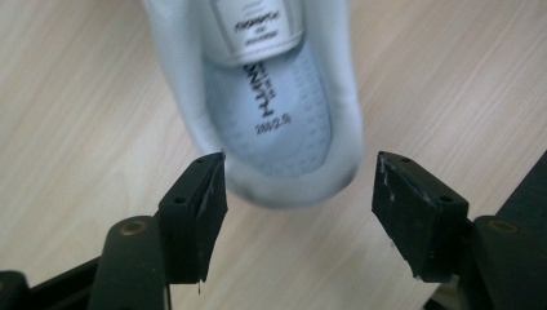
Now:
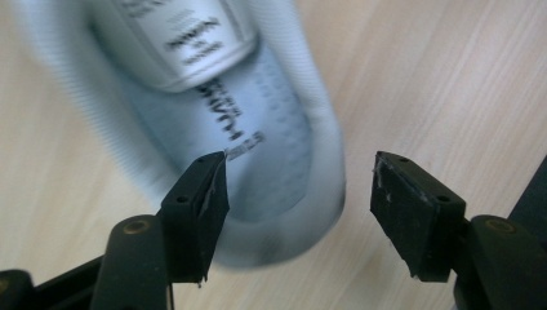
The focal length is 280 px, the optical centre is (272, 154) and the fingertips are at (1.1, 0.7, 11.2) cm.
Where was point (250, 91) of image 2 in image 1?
[288, 78]
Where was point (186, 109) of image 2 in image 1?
[231, 82]
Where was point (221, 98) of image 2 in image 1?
[262, 80]
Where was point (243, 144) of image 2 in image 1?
[272, 121]
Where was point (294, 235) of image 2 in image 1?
[302, 204]
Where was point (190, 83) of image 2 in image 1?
[242, 61]
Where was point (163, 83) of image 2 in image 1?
[221, 56]
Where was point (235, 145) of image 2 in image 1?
[265, 121]
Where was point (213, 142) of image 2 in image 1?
[247, 115]
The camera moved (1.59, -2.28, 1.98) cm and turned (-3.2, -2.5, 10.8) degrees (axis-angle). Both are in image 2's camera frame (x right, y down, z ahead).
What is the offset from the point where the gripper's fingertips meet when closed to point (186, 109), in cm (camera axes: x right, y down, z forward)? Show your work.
Match in image 1: (231, 82)
Lens distortion: small
With the camera's turn undone = (231, 82) rotated by (3.2, 2.5, -10.8) degrees = (228, 74)
Parallax in x = 228 - 186 = 42 px
Pixels from centre = 228 - 272 = -44 px
Depth = (focal length * move right - pixels from centre * move ahead) / parallax = (280 * 1.59 - (-44) * 1.98) / 42 = (445.2 - (-87.12)) / 42 = 532.32 / 42 = 12.7 cm
Right of the camera = (x - centre x) * depth / focal length = (186 - 272) * 12.7 / 280 = -3.9 cm
Down from the camera = (y - centre y) * depth / focal length = (109 - 154) * 12.7 / 280 = -2.0 cm
From the fingertips = (right, down, depth) - fingertips = (-3.9, -2.0, 12.7) - (1.1, 0.7, 11.2) = (-5.0, -2.7, 1.5) cm
If I closed now, would that point be between the fingertips? no
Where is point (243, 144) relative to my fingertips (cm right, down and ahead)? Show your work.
Match in image 1: (272, 121)
Lens distortion: small
With the camera's turn undone = (272, 121) rotated by (3.2, 2.5, -10.8) degrees = (276, 105)
Parallax in y = 105 - 144 = -39 px
Pixels from centre = 105 - 154 = -49 px
Depth = (focal length * move down - pixels from centre * move ahead) / parallax = (280 * (-2.28) - (-49) * 1.98) / (-39) = (-638.4 - (-97.02)) / (-39) = -541.38 / (-39) = 13.9 cm
Right of the camera = (x - centre x) * depth / focal length = (243 - 272) * 13.9 / 280 = -1.4 cm
Down from the camera = (y - centre y) * depth / focal length = (144 - 154) * 13.9 / 280 = -0.5 cm
From the fingertips = (right, down, depth) - fingertips = (-1.4, -0.5, 13.9) - (1.1, 0.7, 11.2) = (-2.5, -1.2, 2.7) cm
If I closed now, would that point be between the fingertips? no
